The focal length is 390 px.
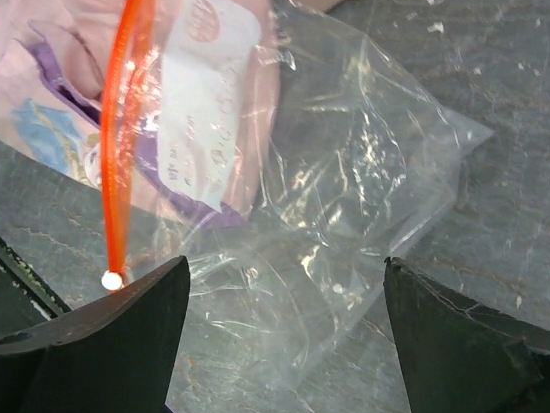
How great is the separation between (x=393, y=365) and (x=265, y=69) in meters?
0.207

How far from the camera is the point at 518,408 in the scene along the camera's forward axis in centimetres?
6.0

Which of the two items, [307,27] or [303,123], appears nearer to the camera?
[307,27]

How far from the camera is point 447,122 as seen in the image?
0.228m

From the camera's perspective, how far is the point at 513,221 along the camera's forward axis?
23.6 centimetres

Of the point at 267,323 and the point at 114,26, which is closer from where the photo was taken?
the point at 267,323

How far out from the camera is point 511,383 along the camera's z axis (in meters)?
0.062

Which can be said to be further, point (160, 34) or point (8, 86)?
point (8, 86)

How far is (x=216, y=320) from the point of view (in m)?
0.299

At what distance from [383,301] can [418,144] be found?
109 millimetres

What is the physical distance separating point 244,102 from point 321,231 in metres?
0.105

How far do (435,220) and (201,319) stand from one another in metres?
0.188

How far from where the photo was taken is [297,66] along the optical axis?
28.3cm

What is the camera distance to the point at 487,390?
0.069 meters

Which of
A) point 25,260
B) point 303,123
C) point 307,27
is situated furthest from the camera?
point 25,260

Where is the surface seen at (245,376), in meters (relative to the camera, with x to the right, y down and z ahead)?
(-0.021, 0.124, 0.281)

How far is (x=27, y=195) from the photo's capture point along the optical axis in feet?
1.355

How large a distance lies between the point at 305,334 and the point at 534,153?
0.191m

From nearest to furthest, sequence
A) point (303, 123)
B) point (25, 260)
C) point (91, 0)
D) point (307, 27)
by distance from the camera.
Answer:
point (307, 27) < point (303, 123) < point (91, 0) < point (25, 260)

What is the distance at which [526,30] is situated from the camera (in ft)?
0.849

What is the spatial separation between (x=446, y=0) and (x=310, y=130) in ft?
0.450

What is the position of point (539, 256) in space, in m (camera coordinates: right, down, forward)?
(0.160, 0.030, 0.227)

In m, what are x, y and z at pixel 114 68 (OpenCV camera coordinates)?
(-0.099, -0.085, 0.246)
